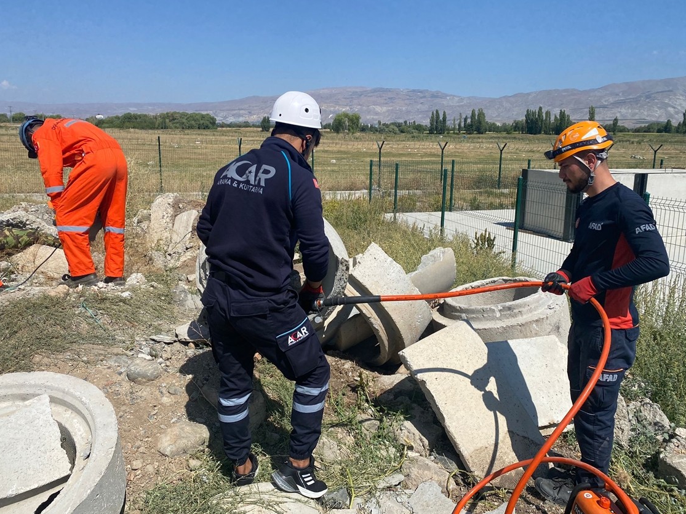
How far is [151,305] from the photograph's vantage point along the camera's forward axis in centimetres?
509

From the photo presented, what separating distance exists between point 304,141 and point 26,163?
22165 mm

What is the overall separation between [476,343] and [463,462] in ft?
2.78

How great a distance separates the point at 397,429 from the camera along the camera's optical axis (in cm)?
377

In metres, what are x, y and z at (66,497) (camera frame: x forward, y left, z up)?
(2.36, 1.24, -1.08)

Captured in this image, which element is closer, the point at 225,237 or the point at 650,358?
the point at 225,237

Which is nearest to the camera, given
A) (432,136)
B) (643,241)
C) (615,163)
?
(643,241)

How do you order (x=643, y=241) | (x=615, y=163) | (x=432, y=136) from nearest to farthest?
(x=643, y=241)
(x=615, y=163)
(x=432, y=136)

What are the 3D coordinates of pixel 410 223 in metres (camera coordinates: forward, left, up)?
(11.39, -1.48, 0.74)

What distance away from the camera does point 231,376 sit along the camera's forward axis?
2996mm

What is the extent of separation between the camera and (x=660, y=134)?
73841mm

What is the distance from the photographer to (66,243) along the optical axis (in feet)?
17.5

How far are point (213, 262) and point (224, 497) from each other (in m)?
1.37

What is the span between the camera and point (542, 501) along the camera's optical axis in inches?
128

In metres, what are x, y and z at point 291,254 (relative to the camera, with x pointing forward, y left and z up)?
(2.94, 0.29, 0.01)

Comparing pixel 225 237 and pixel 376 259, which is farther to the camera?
pixel 376 259

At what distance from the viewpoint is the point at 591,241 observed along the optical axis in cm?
297

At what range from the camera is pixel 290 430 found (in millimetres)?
3775

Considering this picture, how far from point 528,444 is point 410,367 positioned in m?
0.92

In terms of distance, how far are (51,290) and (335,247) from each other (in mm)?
2828

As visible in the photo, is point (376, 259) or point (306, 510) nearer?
point (306, 510)

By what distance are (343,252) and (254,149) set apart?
5.37ft

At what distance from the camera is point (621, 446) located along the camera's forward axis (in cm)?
360
